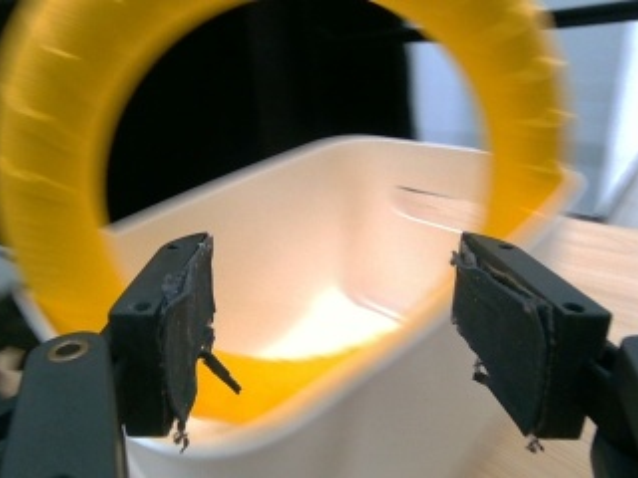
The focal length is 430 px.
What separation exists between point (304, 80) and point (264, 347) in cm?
134.8

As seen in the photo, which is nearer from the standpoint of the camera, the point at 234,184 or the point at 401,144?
the point at 234,184

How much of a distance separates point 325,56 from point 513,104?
4.842 feet

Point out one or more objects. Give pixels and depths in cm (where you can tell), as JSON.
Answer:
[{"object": "bin", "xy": [353, 228], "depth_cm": 38.1}, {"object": "ring", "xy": [40, 200]}]

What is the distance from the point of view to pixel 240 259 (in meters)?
0.325

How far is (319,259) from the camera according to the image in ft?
1.240

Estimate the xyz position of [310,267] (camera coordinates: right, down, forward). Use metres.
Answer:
(-0.008, 0.025, 0.375)

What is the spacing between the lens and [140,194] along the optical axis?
1299 millimetres

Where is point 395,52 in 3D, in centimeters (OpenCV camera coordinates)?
(30.5, -74.5, 174.4)

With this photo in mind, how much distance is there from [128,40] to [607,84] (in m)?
1.715

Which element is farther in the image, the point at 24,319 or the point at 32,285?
the point at 24,319

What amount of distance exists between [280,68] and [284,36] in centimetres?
10.1

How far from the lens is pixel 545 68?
0.659 ft

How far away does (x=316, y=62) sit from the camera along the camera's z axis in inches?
60.82

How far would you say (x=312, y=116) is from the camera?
1.605 metres

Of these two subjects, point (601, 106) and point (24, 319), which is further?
point (601, 106)

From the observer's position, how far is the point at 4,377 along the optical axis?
0.862 ft

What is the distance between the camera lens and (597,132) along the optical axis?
1.550m
